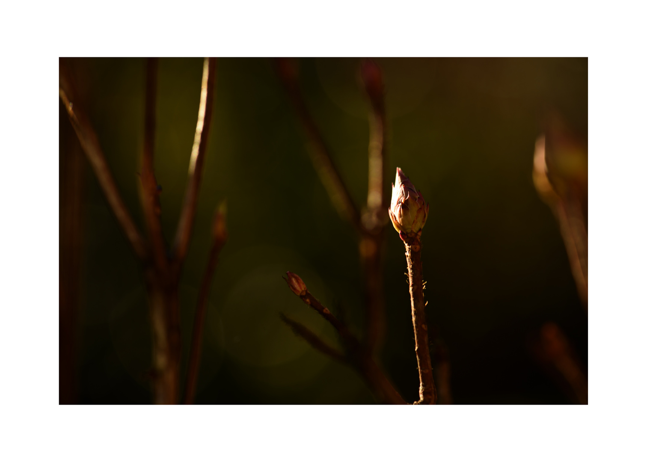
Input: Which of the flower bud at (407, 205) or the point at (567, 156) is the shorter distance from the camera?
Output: the flower bud at (407, 205)
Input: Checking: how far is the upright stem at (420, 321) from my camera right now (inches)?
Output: 6.1 in
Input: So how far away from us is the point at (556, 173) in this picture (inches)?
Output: 8.2 in
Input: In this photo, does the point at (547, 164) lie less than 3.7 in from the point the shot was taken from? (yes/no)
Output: no
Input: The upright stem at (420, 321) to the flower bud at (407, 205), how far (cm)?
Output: 2.7 cm
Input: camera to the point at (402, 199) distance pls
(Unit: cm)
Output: 15.4 cm
